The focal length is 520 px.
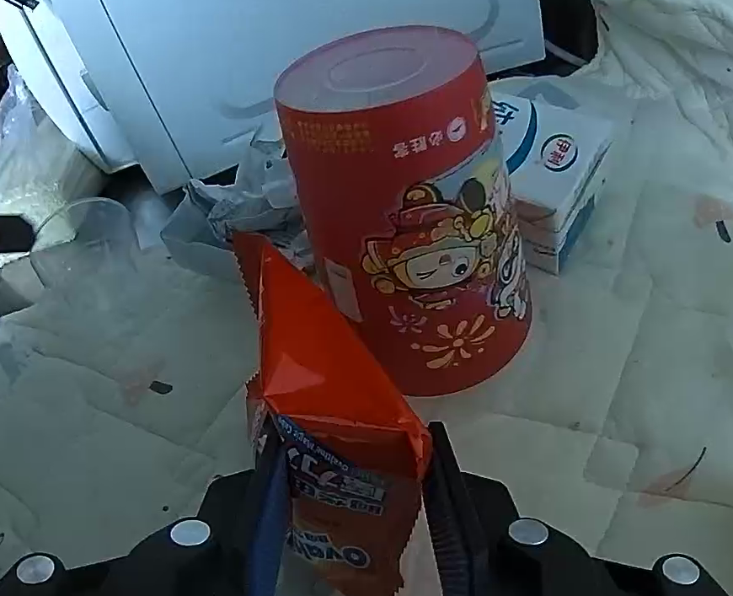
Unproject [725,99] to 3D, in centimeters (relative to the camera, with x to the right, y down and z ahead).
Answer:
(18.9, -10.5, 21.0)

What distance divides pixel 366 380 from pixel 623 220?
17.7 cm

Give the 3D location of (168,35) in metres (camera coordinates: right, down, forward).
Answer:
(-0.112, -0.150, 0.254)

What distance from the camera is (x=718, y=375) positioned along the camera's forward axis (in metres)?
0.162

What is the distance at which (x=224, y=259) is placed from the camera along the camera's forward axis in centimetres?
22.9

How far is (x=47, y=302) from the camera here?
29.2cm

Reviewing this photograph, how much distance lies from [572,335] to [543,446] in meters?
0.049

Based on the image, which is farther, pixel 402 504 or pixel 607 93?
pixel 607 93

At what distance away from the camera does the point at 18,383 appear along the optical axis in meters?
0.245

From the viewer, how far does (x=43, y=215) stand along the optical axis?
13.12 inches

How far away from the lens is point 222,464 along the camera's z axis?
0.187 meters

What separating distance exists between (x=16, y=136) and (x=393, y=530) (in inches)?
16.73

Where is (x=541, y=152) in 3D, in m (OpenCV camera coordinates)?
(0.073, -0.061, 0.203)

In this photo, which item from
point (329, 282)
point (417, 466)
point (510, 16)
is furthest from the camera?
point (510, 16)

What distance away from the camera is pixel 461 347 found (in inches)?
6.34

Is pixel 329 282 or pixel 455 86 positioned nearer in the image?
pixel 455 86

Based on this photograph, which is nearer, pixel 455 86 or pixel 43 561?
pixel 43 561

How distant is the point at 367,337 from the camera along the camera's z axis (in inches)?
6.34

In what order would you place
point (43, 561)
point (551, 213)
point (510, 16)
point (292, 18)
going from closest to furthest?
point (43, 561) → point (551, 213) → point (292, 18) → point (510, 16)

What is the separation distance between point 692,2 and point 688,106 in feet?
0.298

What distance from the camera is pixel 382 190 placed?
124 millimetres

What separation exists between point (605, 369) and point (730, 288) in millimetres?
74

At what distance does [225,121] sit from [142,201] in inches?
3.91
